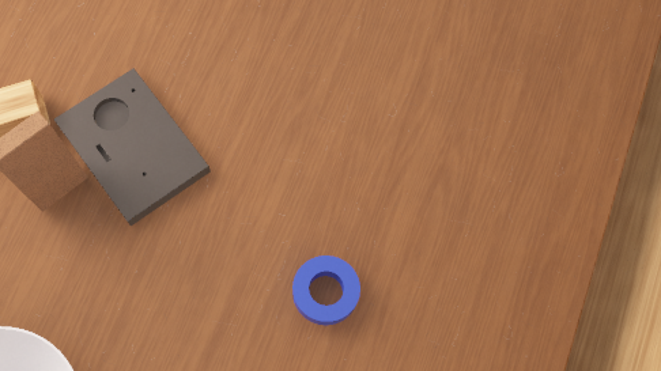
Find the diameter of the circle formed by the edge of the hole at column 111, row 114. Around 3.5 centimetres.
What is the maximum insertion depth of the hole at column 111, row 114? Around 0.8 centimetres.
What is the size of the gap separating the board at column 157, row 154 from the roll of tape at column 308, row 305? Around 13.3 centimetres.
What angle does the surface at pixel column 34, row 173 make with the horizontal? Around 90°.
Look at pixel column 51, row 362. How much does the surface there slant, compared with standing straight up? Around 36°.
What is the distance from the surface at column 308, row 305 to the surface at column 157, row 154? Around 20.7 centimetres.
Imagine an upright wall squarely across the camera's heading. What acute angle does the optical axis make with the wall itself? Around 21°.
